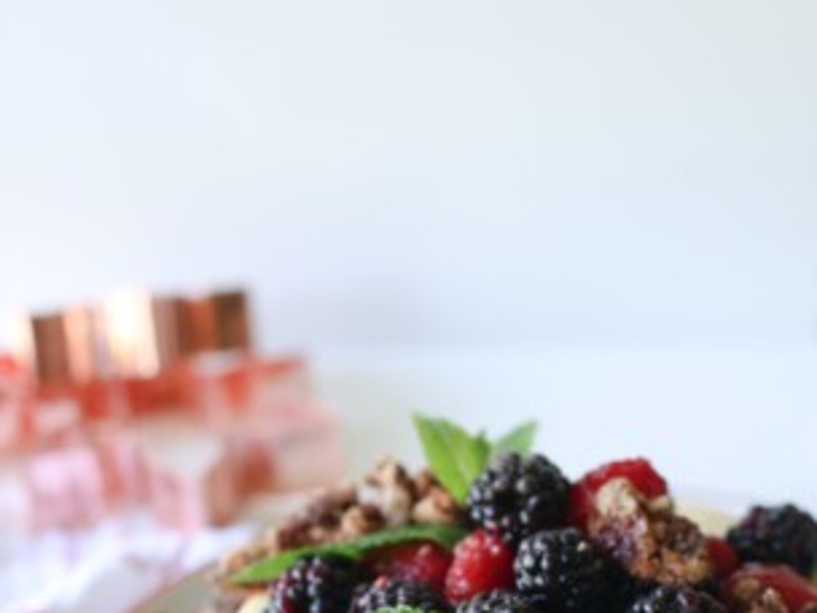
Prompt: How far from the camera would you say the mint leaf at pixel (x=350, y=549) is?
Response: 58.4 centimetres

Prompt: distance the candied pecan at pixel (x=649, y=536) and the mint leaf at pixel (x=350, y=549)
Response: 7.4 centimetres

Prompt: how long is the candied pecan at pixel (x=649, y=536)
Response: 3.1 centimetres

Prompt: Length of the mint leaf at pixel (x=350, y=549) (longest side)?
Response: 5.5 centimetres

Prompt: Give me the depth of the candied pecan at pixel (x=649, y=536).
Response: 55.3 centimetres

